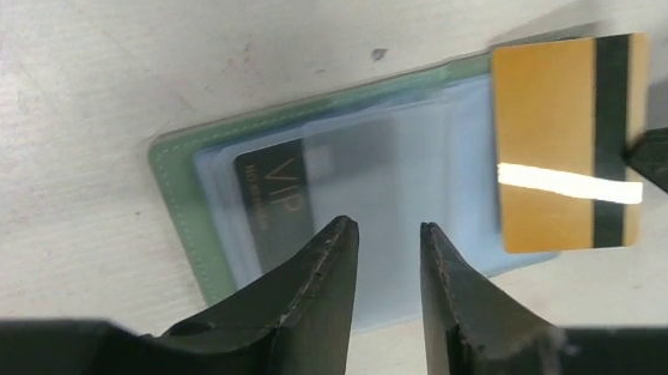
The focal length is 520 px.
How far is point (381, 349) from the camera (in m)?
0.242
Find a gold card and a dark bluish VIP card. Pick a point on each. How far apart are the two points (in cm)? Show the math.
Gold card: pixel (570, 84), depth: about 18.7 cm
Dark bluish VIP card: pixel (271, 171), depth: about 17.6 cm
Difference across the image: about 11.0 cm
Depth difference = 18.7 - 17.6 = 1.1 cm
Straight-line distance = sqrt(difference across the image^2 + depth difference^2) = sqrt(11.0^2 + 1.1^2) = 11.1 cm
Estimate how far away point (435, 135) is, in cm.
19.2
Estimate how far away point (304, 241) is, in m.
0.194
